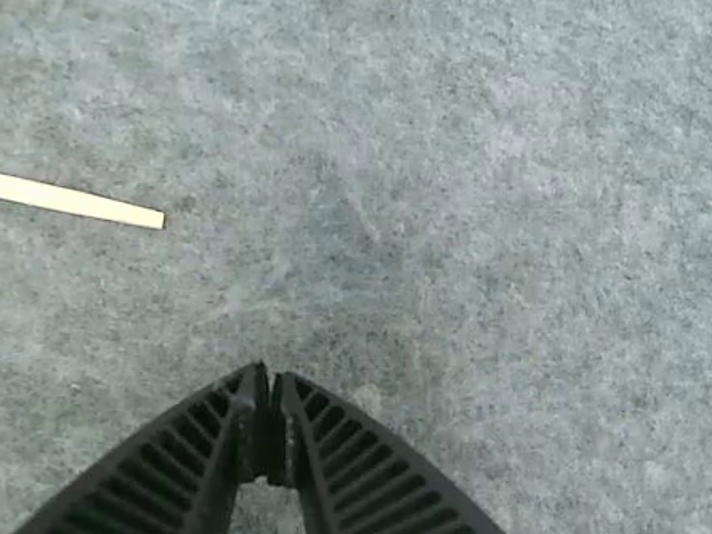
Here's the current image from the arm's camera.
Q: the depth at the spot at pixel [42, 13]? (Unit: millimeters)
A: 187 millimeters
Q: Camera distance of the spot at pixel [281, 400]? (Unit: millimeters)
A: 123 millimeters
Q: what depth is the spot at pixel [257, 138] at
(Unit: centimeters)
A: 20.0 centimeters
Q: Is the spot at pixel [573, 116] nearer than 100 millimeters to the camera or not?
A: No
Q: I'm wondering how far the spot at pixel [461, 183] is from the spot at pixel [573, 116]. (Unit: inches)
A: 2.3 inches
